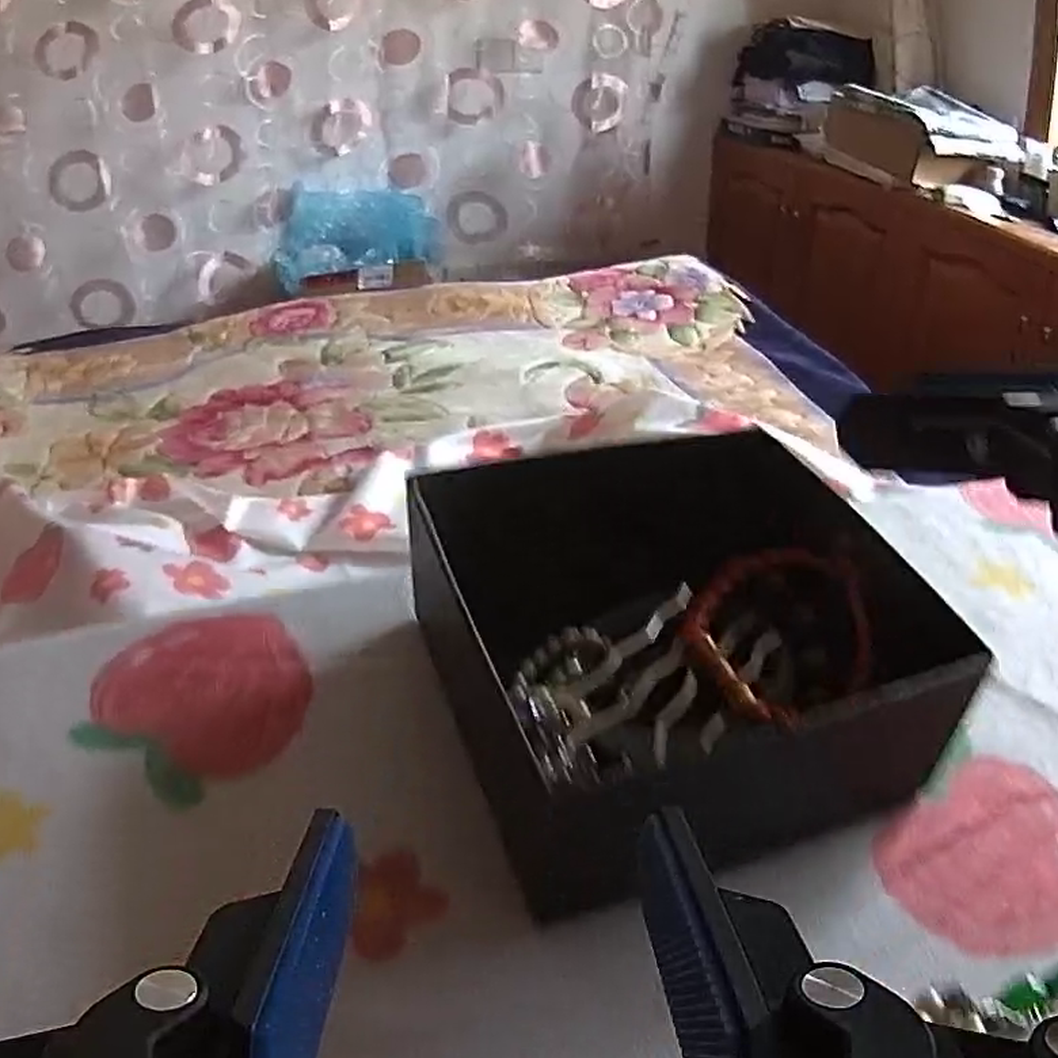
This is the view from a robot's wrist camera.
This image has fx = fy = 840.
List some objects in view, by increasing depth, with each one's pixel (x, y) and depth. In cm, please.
brown bead bracelet: [699, 642], 23.5 cm
black open box: [505, 556], 27.2 cm
cardboard box: [874, 136], 145.8 cm
black bag: [791, 52], 164.1 cm
blue plastic bag: [326, 232], 181.2 cm

